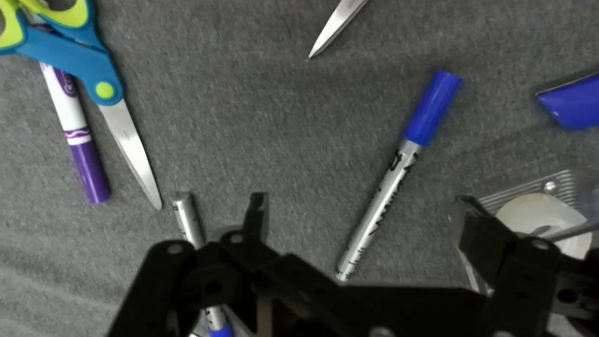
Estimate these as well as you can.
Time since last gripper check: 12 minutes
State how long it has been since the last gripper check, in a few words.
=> 12 minutes
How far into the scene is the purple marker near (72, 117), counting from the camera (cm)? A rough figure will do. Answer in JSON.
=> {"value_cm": 23}
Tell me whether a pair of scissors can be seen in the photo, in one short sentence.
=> Yes, a pair of scissors can be seen.
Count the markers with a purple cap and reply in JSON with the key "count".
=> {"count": 1}
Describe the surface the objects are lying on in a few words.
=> A grey fabric surface
